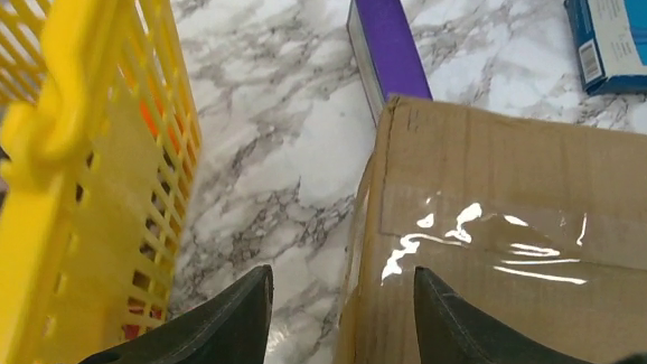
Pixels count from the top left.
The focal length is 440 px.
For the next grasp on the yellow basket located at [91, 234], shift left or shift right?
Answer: From what I can see, left.
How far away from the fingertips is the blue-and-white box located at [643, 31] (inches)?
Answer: roughly 17.7 inches
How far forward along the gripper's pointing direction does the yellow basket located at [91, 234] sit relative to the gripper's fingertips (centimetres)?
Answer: Roughly 3.0 centimetres.
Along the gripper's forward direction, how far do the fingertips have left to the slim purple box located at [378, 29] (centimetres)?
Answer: Approx. 28.2 centimetres.
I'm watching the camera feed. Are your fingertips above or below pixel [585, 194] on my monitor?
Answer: In the image, the fingertips are below pixel [585, 194].
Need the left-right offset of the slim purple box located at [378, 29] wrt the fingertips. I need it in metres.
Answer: Something like 0.021 metres to the right.
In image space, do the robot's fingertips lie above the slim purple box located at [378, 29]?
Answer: No.
